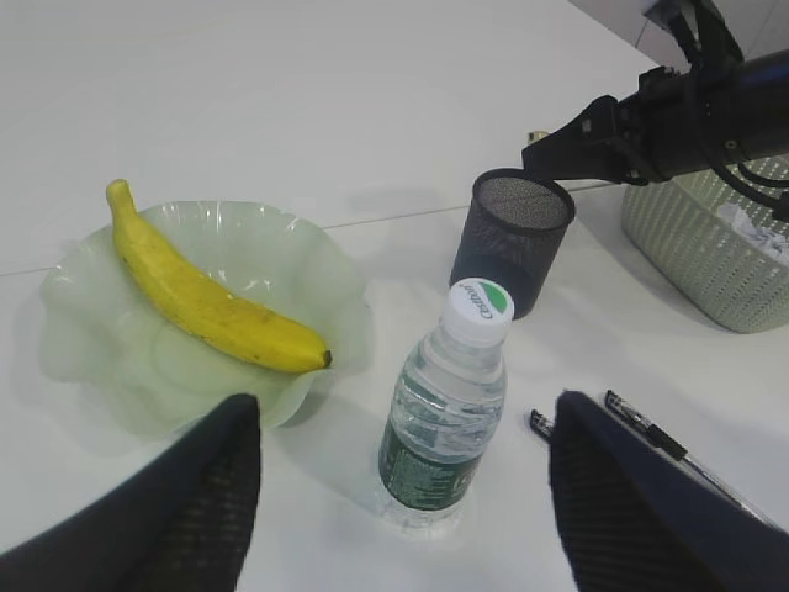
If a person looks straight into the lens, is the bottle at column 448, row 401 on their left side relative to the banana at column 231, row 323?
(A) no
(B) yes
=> (B) yes
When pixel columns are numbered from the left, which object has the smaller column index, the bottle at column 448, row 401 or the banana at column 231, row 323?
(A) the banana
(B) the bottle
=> (A) the banana
